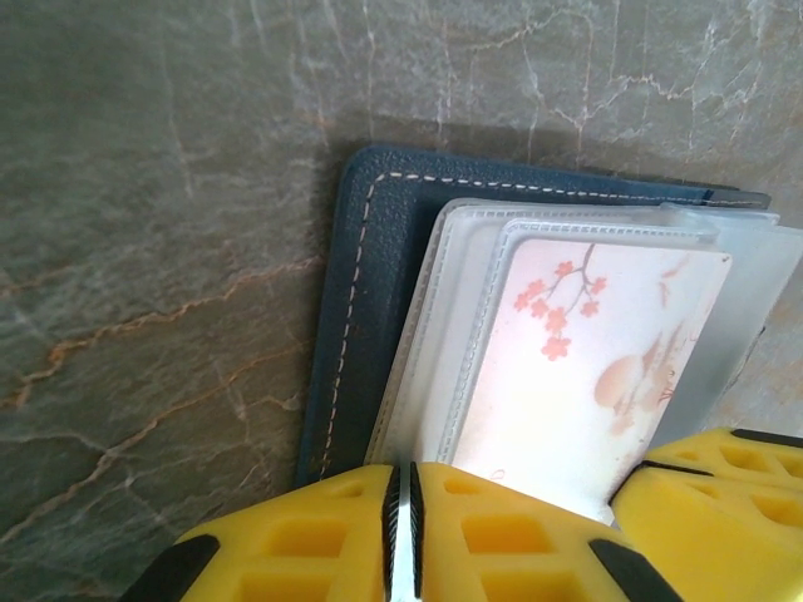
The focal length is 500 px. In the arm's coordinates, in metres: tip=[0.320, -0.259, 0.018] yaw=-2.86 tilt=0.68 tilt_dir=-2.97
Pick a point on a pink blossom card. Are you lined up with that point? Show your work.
Pink blossom card: pixel (590, 364)
Going straight down, the gripper lands at: (383, 466)
Gap right in the image ≈ 0.041 m
Gap up in the image ≈ 0.015 m
Image right, in the arm's axes = (cos(yaw), sin(yaw)) = (cos(-2.86), sin(-2.86)) = (-0.961, -0.278)
Image up, in the arm's axes = (-sin(yaw), cos(yaw)) = (0.278, -0.961)
Move = gap right × image right + gap up × image up = 0.041 × (-0.961, -0.278) + 0.015 × (0.278, -0.961) = (-0.035, -0.026) m
Target = tip + move = (0.320, -0.259) + (-0.035, -0.026) = (0.285, -0.285) m
Distance to move = √((-0.035)² + (-0.026)²) = 0.044 m
Lined up (within 0.02 m)? 0.044 ≥ 0.02, so no
